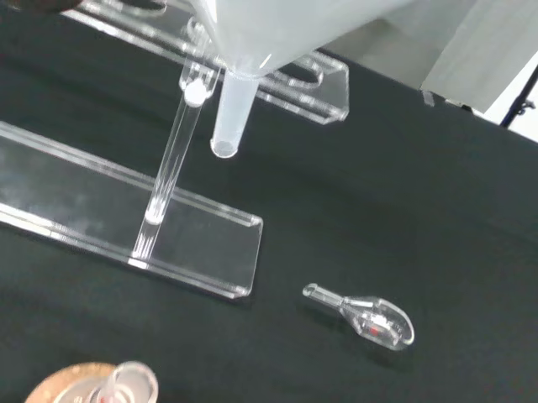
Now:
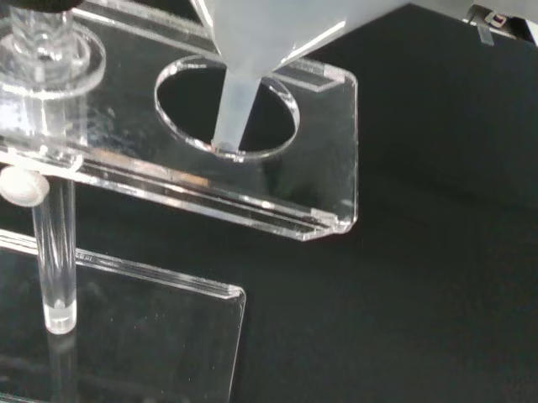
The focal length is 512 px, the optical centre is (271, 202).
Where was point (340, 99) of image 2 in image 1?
[339, 75]
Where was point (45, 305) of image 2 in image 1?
[152, 198]
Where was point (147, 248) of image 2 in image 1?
[199, 190]
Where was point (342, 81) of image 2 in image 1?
[340, 69]
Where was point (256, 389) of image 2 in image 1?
[269, 273]
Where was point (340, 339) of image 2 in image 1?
[321, 258]
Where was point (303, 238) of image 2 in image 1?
[324, 122]
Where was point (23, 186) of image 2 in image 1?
[195, 94]
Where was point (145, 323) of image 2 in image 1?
[201, 228]
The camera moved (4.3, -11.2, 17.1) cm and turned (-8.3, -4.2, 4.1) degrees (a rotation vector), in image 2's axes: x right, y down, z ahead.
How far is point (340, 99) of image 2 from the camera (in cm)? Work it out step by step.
Match in image 1: (339, 75)
Lens distortion: small
Corrected for the turn = (339, 75) rotated by (8.3, 4.2, -4.1) degrees = (369, -16)
Parallax in y = -16 - 99 = -115 px
Pixels from centre = -16 - 202 = -218 px
Depth = (focal length * move down - pixels from centre * move ahead) / parallax = (512 * (-11.2) - (-218) * 17.1) / (-115) = (-5734.4 - (-3727.8)) / (-115) = -2006.6 / (-115) = 17.4 cm
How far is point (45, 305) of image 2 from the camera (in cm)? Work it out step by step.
Match in image 1: (152, 198)
Lens distortion: small
Corrected for the turn = (152, 198) rotated by (8.3, 4.2, -4.1) degrees = (187, 131)
Parallax in y = 131 - 305 = -174 px
Pixels from centre = 131 - 202 = -71 px
Depth = (focal length * move down - pixels from centre * move ahead) / parallax = (512 * (-11.2) - (-71) * 17.1) / (-174) = (-5734.4 - (-1214.1)) / (-174) = -4520.3 / (-174) = 26.0 cm
